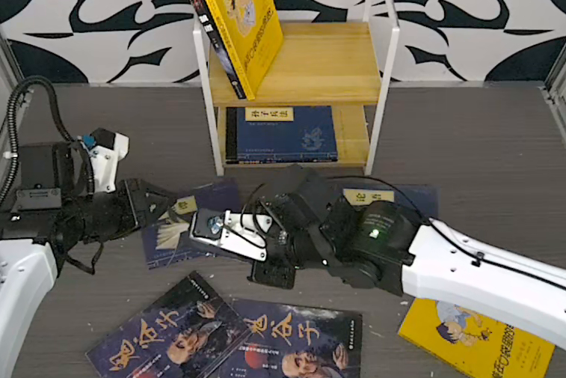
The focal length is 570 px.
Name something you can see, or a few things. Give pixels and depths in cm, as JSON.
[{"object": "wooden white frame bookshelf", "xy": [321, 98], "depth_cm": 94.2}, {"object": "black book leaning on shelf", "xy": [201, 4], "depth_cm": 78.5}]
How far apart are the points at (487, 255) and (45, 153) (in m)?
0.482
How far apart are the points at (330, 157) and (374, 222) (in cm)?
49.4
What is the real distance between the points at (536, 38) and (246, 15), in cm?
69.0
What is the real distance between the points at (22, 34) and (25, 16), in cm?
4.4
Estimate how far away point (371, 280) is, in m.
0.533
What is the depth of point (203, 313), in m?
0.889
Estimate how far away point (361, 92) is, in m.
0.938
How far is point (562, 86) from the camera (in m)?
1.265
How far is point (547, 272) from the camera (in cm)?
48.3
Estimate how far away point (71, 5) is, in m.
1.129
